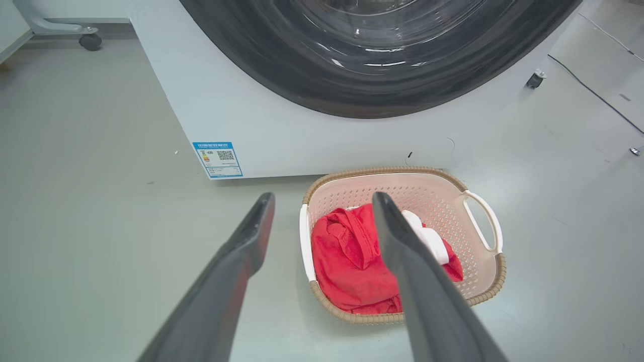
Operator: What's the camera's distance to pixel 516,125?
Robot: Roughly 797 mm.
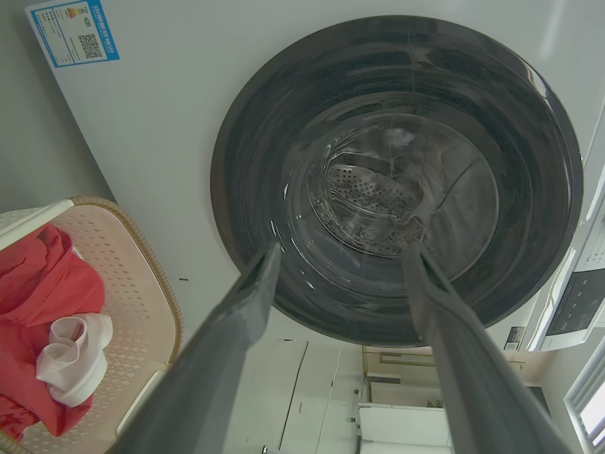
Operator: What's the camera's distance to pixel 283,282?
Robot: Roughly 483 mm.
